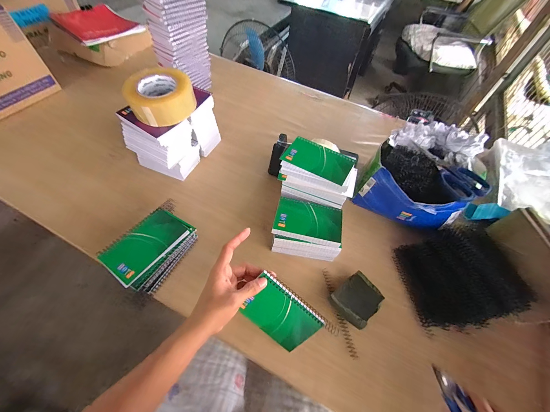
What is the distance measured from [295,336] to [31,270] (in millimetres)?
2017

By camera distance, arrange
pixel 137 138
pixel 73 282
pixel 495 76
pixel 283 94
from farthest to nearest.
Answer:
1. pixel 495 76
2. pixel 73 282
3. pixel 283 94
4. pixel 137 138

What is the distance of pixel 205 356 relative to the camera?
540 mm

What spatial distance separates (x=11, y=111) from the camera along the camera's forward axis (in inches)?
28.05

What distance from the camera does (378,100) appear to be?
247.2 cm

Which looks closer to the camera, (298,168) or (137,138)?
(298,168)

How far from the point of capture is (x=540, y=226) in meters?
0.459

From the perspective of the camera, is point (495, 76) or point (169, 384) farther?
point (495, 76)

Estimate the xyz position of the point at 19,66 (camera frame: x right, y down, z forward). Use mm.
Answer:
(-750, -410, 703)

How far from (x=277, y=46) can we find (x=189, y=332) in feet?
8.968

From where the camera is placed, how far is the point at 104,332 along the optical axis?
4.202ft

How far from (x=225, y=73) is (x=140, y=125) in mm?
475

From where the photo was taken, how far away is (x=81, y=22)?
106.7 centimetres

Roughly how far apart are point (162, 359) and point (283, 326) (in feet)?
0.572

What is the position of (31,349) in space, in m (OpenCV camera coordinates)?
(-1.209, 0.714, 1.190)

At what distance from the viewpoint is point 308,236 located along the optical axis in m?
0.450

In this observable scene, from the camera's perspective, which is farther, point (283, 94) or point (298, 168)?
point (283, 94)

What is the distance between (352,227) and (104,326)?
4.762 ft

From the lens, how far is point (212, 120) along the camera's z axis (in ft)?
2.057

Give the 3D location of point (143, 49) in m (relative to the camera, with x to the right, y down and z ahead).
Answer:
(-0.547, -0.654, 0.997)

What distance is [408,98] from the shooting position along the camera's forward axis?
2.234 meters

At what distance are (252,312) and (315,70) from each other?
244.3 centimetres

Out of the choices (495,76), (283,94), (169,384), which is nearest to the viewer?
(169,384)
